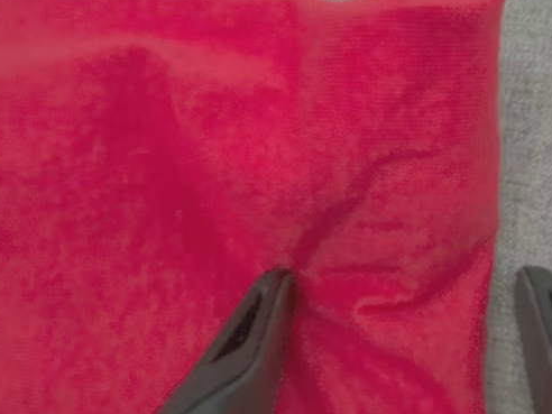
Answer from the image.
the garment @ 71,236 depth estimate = 12 cm.
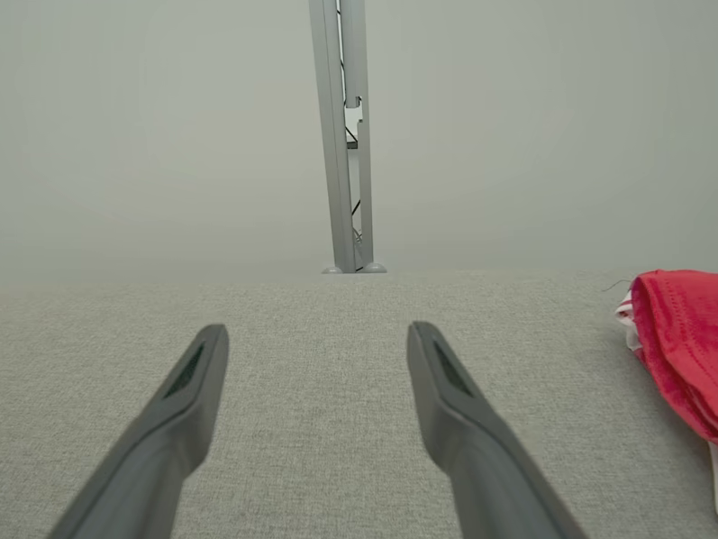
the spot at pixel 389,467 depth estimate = 23 cm.
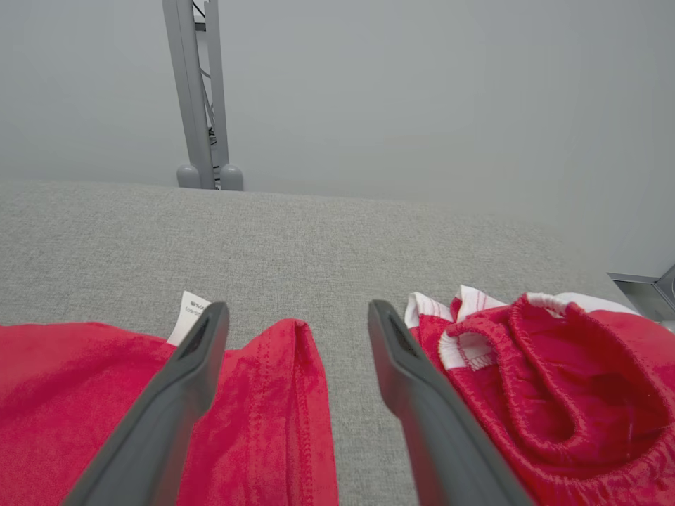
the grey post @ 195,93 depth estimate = 48 cm.
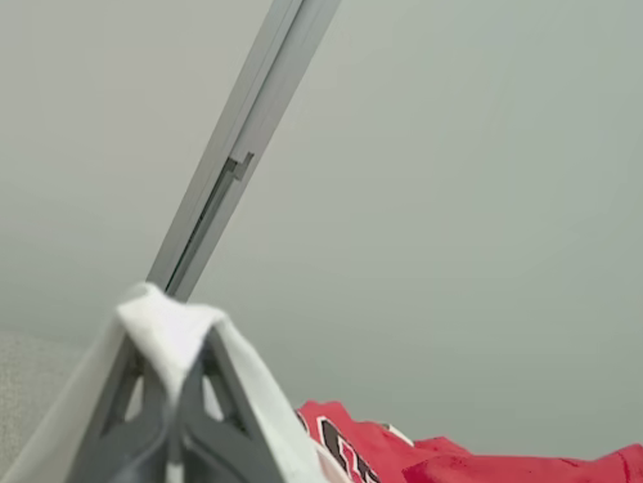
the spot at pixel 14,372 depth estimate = 37 cm.
